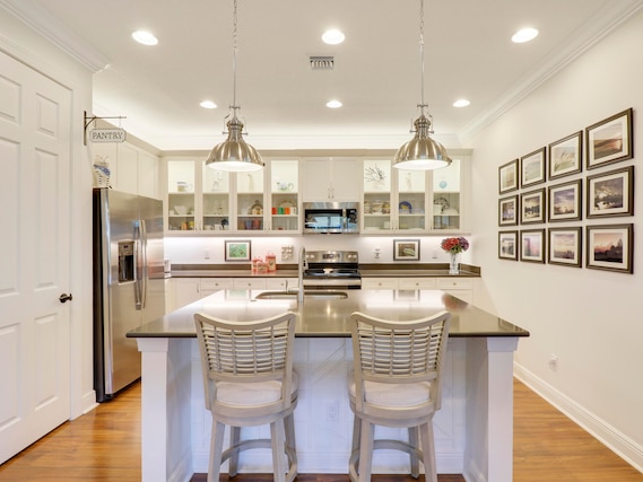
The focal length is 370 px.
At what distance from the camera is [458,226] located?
15.7 ft

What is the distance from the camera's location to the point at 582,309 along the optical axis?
259 centimetres

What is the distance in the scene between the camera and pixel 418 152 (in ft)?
6.62

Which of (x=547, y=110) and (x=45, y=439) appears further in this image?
(x=547, y=110)

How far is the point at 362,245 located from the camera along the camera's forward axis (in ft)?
16.9

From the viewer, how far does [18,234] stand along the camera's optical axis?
2.36m

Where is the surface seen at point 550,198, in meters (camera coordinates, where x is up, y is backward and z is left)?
(0.35, -2.94, -1.88)

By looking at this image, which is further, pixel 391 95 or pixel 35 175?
pixel 391 95

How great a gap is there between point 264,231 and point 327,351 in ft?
9.71

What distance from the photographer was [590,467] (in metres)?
2.10

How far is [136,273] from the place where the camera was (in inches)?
133

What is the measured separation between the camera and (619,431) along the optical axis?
7.31ft

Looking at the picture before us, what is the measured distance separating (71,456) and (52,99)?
2356 millimetres

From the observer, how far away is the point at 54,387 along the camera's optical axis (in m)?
2.65

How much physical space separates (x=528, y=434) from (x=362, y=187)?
3200 millimetres

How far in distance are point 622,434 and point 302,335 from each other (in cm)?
215

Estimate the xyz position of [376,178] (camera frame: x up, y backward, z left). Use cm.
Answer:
(82, -484, -74)

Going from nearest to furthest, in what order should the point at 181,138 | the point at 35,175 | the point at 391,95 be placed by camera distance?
the point at 35,175, the point at 391,95, the point at 181,138

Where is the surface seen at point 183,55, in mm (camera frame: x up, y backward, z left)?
(1454, -2932, 1077)

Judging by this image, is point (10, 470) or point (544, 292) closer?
point (10, 470)

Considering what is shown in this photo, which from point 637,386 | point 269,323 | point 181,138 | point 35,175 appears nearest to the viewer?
point 269,323

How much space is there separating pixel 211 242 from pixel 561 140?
13.9ft

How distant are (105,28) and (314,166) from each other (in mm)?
2684
